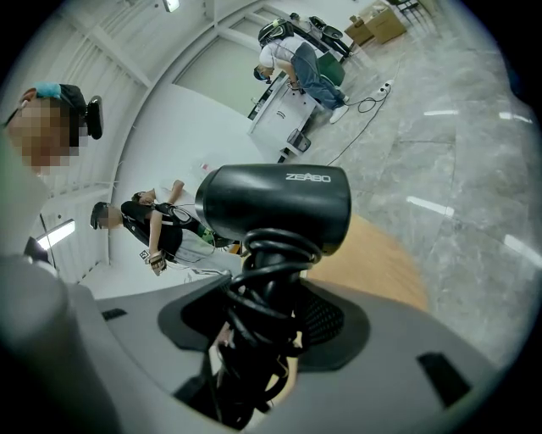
I want to know how far the surface at 262,298 is from the camera. [m]
0.07 metres
What is the depth value of the surface at 303,194 (m)?
0.08 metres
How far from the camera would you say the surface at 247,105 is (m)?
1.83 metres
What is the distance between the camera and the surface at 261,140 (m)?
1.89 metres
the surface at 245,138 or the surface at 273,196 nearer to camera
the surface at 273,196
What distance is there between the surface at 273,196 and the surface at 245,138 (m)?
2.20 metres
